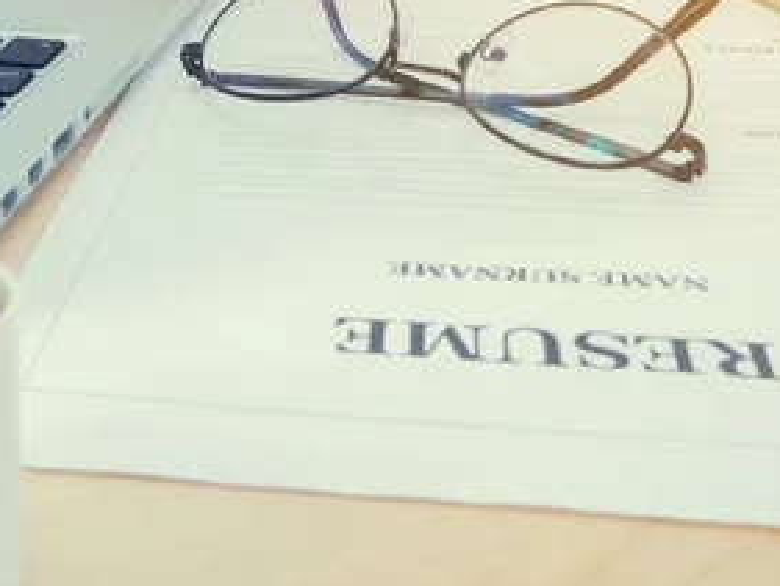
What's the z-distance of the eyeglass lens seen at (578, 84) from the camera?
40.9 cm
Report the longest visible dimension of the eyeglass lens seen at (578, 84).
5.6 cm
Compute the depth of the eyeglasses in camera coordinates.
41.2 cm
